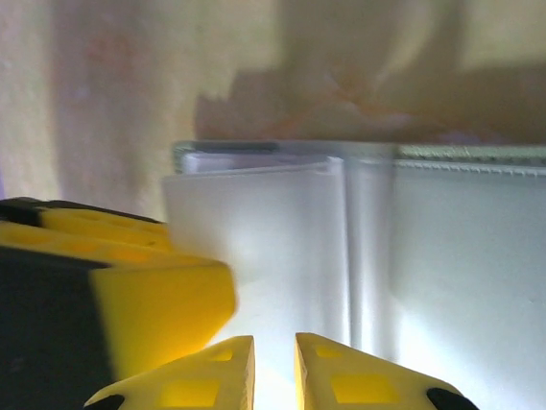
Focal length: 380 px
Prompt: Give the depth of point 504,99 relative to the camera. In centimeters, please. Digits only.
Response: 8.3

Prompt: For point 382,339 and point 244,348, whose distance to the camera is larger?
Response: point 382,339

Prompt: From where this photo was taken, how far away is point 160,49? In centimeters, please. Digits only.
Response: 16.8

